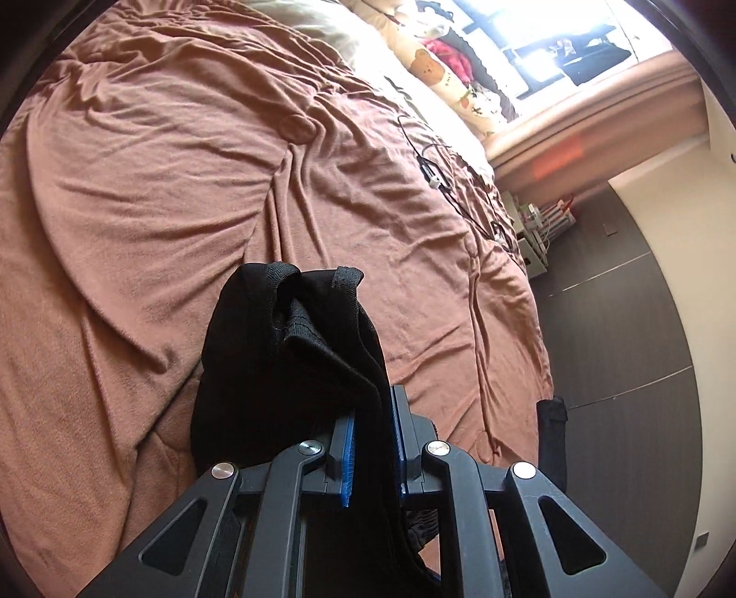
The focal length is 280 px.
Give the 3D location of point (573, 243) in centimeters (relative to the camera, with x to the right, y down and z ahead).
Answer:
(127.8, -46.3, 139.5)

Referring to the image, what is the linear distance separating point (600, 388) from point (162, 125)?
1.776m

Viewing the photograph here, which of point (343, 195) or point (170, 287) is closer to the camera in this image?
point (170, 287)

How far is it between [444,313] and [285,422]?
326 mm

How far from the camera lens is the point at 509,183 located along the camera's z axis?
137.2 cm

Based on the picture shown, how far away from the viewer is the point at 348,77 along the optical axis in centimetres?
47.9

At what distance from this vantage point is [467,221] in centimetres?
54.9

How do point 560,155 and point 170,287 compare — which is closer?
point 170,287

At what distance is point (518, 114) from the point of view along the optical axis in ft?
3.790

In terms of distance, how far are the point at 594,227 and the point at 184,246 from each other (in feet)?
6.486

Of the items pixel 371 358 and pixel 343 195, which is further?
pixel 343 195

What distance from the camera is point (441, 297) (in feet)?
1.357

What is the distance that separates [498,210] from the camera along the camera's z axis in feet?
2.465

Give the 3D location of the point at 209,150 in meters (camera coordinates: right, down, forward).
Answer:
(-0.169, -0.175, 0.224)

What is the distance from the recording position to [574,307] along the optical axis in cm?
132.8

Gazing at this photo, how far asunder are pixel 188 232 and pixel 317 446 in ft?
0.678

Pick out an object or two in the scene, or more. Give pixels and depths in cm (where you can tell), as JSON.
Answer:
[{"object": "soft toy", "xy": [437, 69]}, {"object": "brown bedspread", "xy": [138, 207], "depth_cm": 16.2}, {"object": "black cable", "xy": [442, 180]}, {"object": "pants", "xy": [295, 359]}, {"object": "small rack", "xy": [543, 226], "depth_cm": 139.0}]

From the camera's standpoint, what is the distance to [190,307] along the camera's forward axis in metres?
0.177
